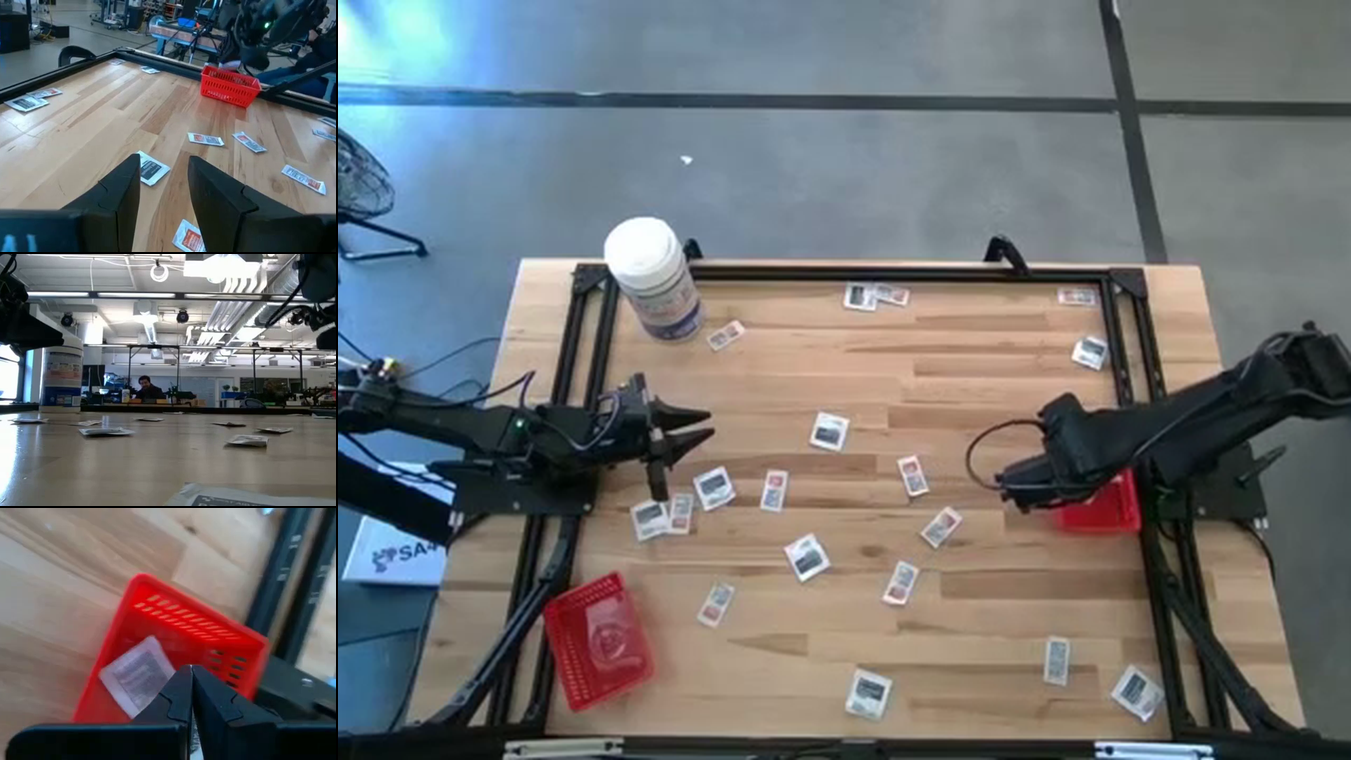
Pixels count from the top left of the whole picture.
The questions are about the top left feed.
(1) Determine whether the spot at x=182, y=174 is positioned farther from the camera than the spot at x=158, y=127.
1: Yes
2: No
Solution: 2
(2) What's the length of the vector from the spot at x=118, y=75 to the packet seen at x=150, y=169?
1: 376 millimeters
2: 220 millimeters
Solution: 1
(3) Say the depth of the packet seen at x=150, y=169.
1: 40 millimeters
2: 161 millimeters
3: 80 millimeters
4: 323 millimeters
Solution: 4
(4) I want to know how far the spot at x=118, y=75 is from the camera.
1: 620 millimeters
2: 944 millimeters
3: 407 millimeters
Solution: 1
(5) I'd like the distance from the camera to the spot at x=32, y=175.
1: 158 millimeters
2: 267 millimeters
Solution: 2
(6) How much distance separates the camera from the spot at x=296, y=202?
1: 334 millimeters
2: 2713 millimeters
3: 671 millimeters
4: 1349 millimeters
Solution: 1
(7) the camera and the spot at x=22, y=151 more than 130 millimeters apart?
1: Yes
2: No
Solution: 1
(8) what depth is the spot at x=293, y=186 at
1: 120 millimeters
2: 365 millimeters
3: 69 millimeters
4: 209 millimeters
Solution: 2
